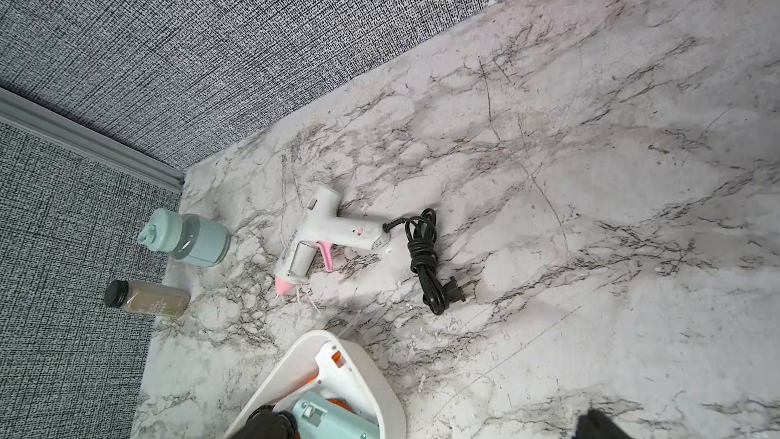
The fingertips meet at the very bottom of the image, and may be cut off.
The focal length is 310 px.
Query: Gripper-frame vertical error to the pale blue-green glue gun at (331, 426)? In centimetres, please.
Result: 19.4 down
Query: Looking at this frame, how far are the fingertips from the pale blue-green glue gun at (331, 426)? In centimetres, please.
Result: 26.1
